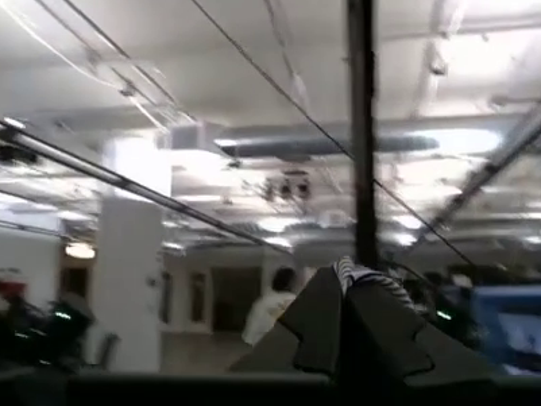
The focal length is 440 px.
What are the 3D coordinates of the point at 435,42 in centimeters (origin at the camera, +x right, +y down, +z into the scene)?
(98.9, -96.4, 258.4)

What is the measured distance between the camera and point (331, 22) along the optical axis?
2.532 meters

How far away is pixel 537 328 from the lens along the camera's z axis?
3.889 feet

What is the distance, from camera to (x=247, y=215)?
5225mm

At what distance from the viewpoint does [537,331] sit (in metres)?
1.185

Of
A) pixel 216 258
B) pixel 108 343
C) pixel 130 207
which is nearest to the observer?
pixel 108 343

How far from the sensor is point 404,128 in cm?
332.3

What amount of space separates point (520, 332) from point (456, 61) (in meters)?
1.994

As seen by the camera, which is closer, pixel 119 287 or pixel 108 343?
pixel 108 343

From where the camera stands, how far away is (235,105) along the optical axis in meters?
3.481

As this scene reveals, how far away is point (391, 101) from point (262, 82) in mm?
965

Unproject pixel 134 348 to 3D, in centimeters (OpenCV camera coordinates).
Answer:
(-135.2, 145.2, 441.1)

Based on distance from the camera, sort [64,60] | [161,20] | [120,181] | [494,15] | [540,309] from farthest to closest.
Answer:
[120,181] → [64,60] → [161,20] → [494,15] → [540,309]

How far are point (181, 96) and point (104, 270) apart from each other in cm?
197.1

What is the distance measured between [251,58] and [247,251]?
9.412 ft

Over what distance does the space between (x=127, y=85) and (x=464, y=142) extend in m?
2.561

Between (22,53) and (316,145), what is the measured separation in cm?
220.0

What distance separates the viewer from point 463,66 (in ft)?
9.091

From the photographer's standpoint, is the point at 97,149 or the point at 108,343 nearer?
the point at 108,343

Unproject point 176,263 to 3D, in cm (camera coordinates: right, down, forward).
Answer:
(-113.3, 73.4, 535.3)

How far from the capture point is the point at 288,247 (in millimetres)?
5299

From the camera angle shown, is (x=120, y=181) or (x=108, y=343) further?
(x=120, y=181)

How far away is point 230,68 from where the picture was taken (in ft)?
9.945
